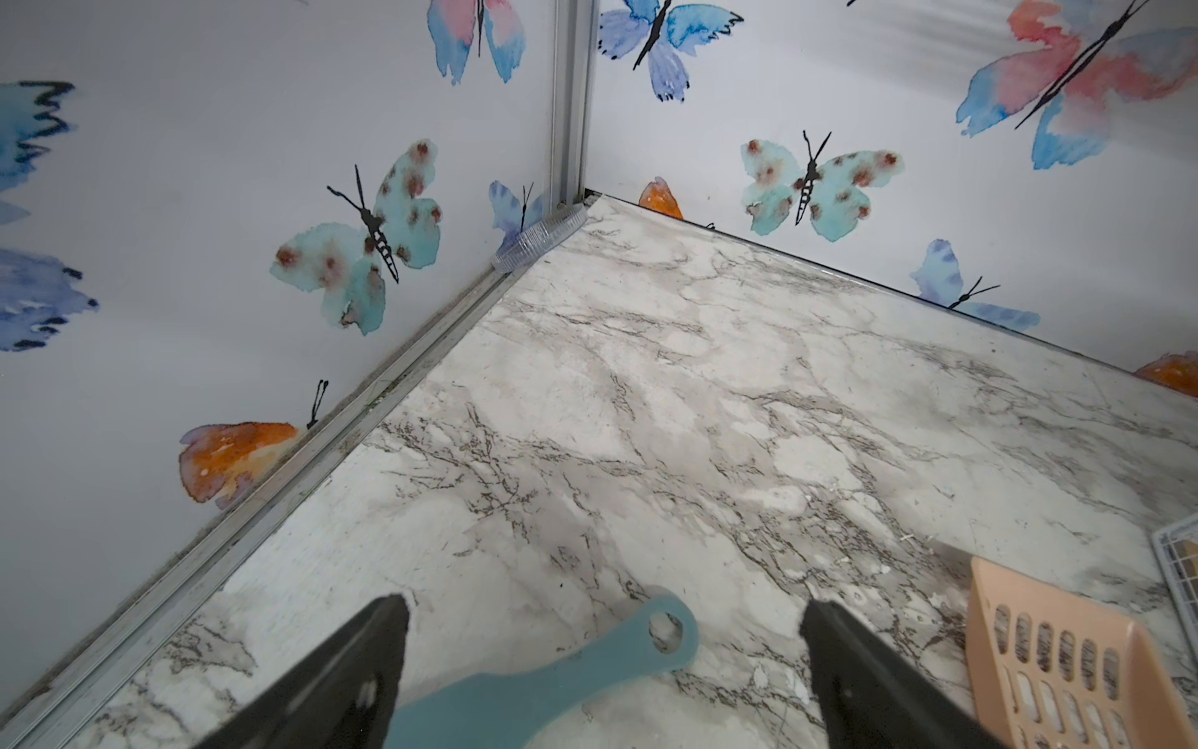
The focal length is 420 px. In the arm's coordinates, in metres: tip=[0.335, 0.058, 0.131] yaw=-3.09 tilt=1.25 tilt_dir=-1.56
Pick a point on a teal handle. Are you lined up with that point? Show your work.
Teal handle: pixel (519, 700)
Spot straight below the gripper: (567, 719)
Gap right in the picture: about -0.022 m
Gap up in the picture: about 0.005 m
Picture right, in the arm's axes = (cos(yaw), sin(yaw)) = (cos(-3.09), sin(-3.09)) = (-0.999, -0.052)
Picture up, in the arm's axes = (-sin(yaw), cos(yaw)) = (0.052, -0.999)
Move = gap right * picture right + gap up * picture up = -0.022 * (-0.999, -0.052) + 0.005 * (0.052, -0.999) = (0.022, -0.004) m
New position = tip + move = (0.335, 0.058) + (0.022, -0.004) = (0.357, 0.054) m
Length of the move = sqrt(0.022^2 + (-0.004)^2) = 0.022 m
Lined up (within 0.02 m)? 0.022 >= 0.02, so no
